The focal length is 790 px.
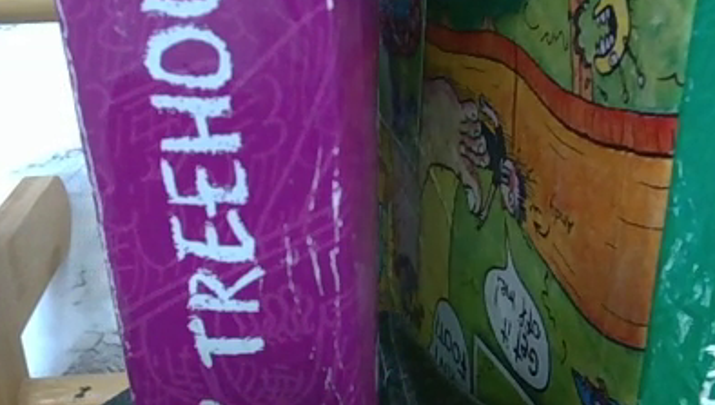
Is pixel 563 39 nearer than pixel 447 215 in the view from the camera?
Yes

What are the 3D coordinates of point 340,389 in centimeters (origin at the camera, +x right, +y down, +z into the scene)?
(-0.2, 1.6, 6.8)

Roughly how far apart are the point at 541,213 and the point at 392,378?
3.4 cm

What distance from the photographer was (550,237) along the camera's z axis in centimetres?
8.4

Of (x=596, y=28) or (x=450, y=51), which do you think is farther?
(x=450, y=51)

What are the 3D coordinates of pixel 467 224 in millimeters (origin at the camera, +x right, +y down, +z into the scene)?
(15, 3, 107)

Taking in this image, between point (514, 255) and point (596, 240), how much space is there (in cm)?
1.9

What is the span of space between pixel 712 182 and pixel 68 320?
0.835 ft

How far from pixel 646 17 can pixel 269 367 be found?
4.2 cm

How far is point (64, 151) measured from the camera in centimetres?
30.2

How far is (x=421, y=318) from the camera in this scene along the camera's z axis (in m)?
0.133

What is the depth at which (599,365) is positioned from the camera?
2.99 inches

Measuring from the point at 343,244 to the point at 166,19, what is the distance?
0.022 meters

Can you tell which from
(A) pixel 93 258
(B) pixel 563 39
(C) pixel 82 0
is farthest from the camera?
(A) pixel 93 258

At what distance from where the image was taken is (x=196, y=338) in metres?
0.066

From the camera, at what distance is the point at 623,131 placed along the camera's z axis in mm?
68

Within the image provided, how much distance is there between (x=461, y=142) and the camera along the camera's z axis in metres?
0.106

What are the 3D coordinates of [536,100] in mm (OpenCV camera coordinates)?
(19, -11, 84)

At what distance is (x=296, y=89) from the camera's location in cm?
5.7

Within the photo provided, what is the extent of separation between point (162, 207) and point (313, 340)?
1.7 centimetres

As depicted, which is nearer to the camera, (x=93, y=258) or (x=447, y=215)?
(x=447, y=215)

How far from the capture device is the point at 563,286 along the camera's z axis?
0.268 feet

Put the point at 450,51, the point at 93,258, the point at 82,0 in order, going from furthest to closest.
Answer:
the point at 93,258, the point at 450,51, the point at 82,0
